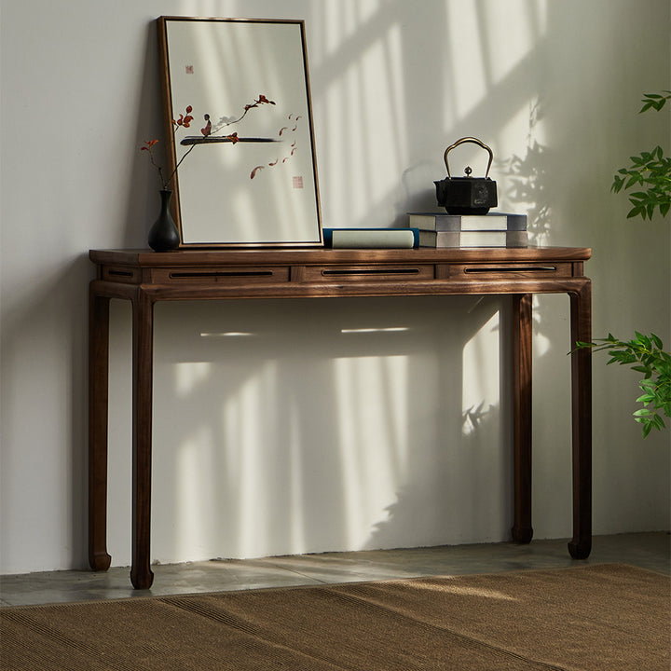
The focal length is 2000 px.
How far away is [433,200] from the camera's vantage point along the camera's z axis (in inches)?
287

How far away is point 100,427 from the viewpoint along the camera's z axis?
6.59 metres

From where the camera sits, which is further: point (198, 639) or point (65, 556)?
point (65, 556)

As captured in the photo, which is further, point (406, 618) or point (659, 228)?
point (659, 228)

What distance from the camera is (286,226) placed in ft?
22.0

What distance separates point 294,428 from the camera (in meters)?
7.10

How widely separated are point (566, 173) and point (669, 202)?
1.94 feet

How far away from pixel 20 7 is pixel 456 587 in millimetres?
2309

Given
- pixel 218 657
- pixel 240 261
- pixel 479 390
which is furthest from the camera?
pixel 479 390

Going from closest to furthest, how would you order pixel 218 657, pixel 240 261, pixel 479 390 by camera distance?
pixel 218 657, pixel 240 261, pixel 479 390

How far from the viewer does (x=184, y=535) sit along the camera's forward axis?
6.88 m

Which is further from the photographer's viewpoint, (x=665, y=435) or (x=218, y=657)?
(x=665, y=435)

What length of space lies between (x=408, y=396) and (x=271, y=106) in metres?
1.24

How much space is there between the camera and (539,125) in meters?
7.52

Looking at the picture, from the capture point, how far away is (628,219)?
25.4 ft

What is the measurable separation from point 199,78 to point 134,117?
0.25 m

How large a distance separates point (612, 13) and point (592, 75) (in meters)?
0.25

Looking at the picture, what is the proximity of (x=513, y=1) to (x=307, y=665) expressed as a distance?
10.8 feet

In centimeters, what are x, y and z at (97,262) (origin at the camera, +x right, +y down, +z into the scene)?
(-77, -24, 650)

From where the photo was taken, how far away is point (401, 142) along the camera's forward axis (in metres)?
7.21

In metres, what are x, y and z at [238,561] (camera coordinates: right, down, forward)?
(-0.34, 0.79, 6.95)

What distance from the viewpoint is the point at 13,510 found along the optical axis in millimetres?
6559

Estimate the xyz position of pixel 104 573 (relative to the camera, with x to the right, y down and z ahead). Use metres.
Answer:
(-0.76, 0.78, 6.59)
